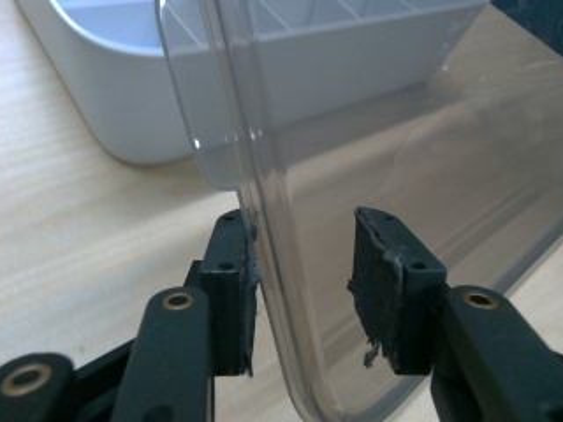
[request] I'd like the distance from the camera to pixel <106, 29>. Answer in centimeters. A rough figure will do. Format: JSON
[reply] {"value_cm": 27}
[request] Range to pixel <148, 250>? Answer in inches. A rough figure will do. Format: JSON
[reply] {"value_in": 7}
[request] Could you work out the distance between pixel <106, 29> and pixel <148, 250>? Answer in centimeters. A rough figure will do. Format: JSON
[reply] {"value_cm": 18}
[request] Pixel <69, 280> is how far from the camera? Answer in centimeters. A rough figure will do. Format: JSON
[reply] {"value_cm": 17}
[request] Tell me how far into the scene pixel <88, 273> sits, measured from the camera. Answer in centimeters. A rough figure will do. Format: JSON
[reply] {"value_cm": 17}
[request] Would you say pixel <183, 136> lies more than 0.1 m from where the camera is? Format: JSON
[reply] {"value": true}
